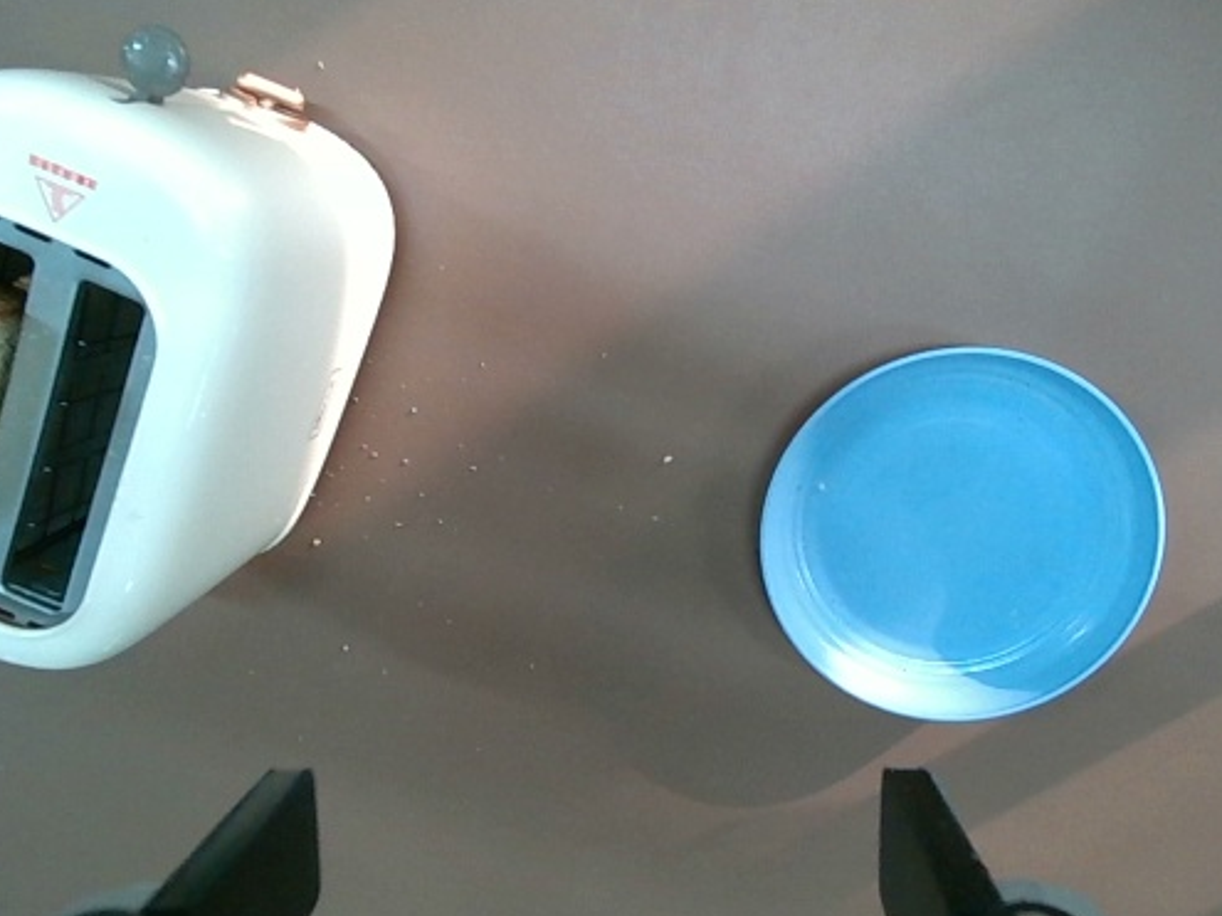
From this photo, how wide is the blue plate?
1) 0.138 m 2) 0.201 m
2
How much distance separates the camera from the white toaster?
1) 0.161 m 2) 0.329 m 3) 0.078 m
2
